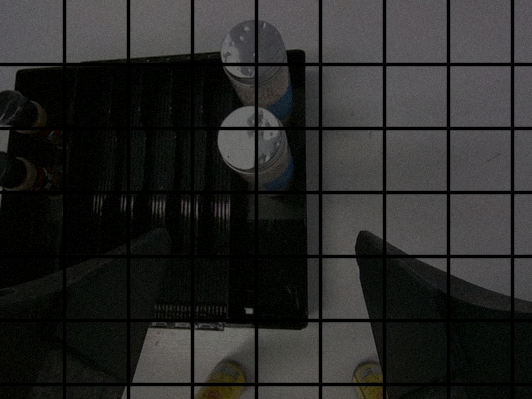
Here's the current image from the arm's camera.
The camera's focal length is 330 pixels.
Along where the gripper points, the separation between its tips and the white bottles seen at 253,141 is 128 mm.
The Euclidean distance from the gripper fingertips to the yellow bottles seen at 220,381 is 260 mm.
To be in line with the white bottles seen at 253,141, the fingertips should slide 11 mm left.
